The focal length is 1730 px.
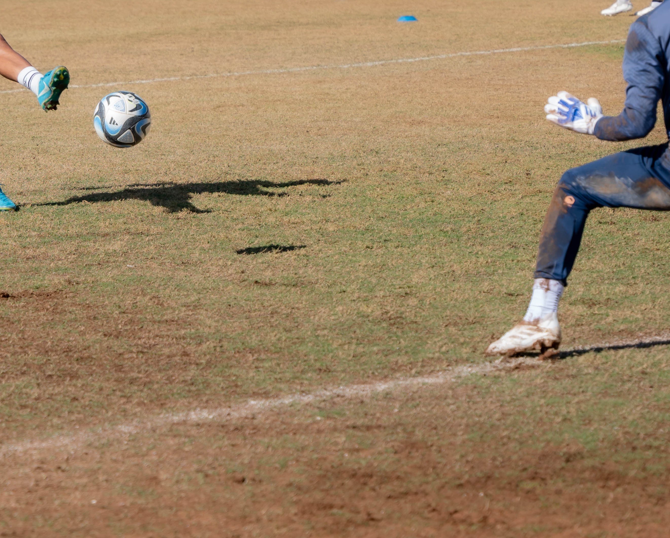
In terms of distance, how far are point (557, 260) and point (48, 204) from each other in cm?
392

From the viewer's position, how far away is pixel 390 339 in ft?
21.1

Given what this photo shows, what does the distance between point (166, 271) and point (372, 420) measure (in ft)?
7.55

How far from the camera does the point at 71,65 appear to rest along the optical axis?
15454 millimetres

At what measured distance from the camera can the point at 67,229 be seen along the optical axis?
8494mm

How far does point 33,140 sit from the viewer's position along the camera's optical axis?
11.4 meters

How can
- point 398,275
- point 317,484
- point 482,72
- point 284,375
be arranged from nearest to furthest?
point 317,484
point 284,375
point 398,275
point 482,72

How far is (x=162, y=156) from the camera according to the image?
10628mm

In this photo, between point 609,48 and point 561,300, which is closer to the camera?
point 561,300

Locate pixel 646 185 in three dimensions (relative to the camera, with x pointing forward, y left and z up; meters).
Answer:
(5.95, -1.07, 0.29)

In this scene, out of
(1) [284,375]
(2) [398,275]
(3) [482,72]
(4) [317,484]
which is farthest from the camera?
(3) [482,72]

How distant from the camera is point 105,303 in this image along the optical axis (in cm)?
700

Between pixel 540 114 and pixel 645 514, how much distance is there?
7741 millimetres

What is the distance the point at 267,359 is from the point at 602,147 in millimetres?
5038

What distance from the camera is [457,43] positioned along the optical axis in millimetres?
16705

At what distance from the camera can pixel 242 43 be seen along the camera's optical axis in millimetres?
17101

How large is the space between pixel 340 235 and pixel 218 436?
306 cm

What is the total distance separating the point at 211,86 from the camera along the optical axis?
13814 millimetres

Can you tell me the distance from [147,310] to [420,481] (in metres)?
2.22

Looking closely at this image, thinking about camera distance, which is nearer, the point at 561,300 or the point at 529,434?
the point at 529,434

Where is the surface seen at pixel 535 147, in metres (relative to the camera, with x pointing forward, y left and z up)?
(10.76, -1.25, 0.76)

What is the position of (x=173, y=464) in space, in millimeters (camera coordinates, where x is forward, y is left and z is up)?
(5064, 473, -570)

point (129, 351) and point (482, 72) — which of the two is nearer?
point (129, 351)
